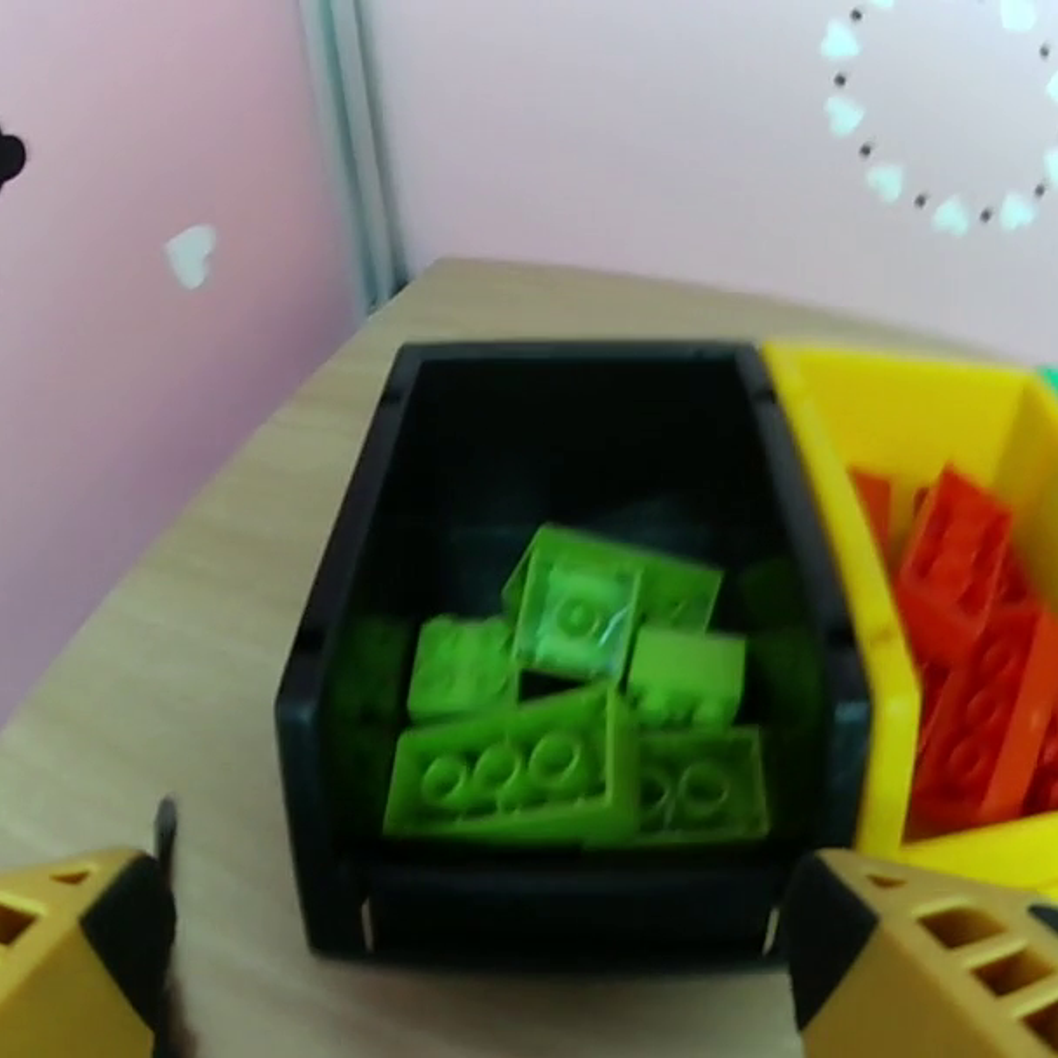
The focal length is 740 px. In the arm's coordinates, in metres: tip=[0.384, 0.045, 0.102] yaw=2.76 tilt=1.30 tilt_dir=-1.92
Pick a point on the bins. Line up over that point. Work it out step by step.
Bins: at (331, 698)
Going straight down, the gripper lands at: (521, 1011)
Error right in the picture ≈ -0.033 m
Error up in the picture ≈ 0.053 m
Picture right, in the arm's axes = (cos(yaw), sin(yaw)) = (cos(2.76), sin(2.76)) = (-0.928, 0.372)
Picture up, in the arm's axes = (-sin(yaw), cos(yaw)) = (-0.372, -0.928)
Move = error right × picture right + error up × picture up = -0.033 × (-0.928, 0.372) + 0.053 × (-0.372, -0.928) = (0.011, -0.061) m
Target = tip + move = (0.384, 0.045) + (0.011, -0.061) = (0.395, -0.016) m
Length of the move = √(0.011² + (-0.061)²) = 0.062 m
Lined up already (within 0.02 m)? 0.062 ≥ 0.02, so no
